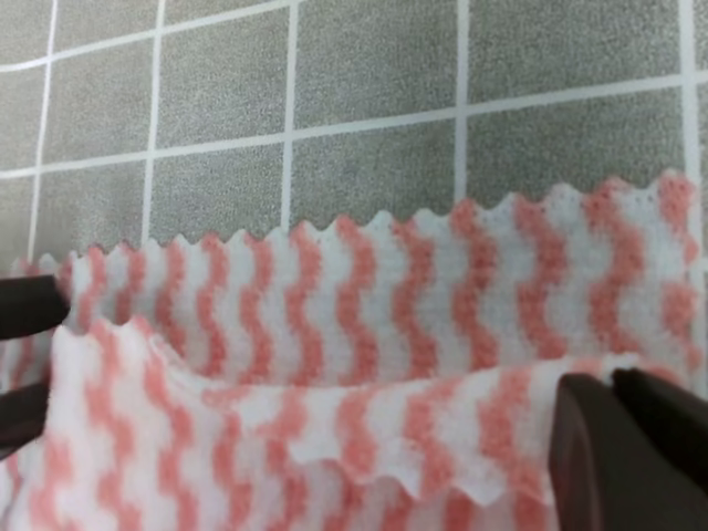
[request] What distance is there between the spot at pixel (x=135, y=103) and the spot at pixel (x=93, y=133)? Measure in centimeters. A rough figure will do. Just the number.
[reply] 2
[request] Is the spot at pixel (x=436, y=511) out past 20 centimeters from the camera?
[reply] No
[request] What is the depth value of the spot at pixel (x=647, y=310)? Measure in centimeters. A rough figure will do. Just the number.
[reply] 14
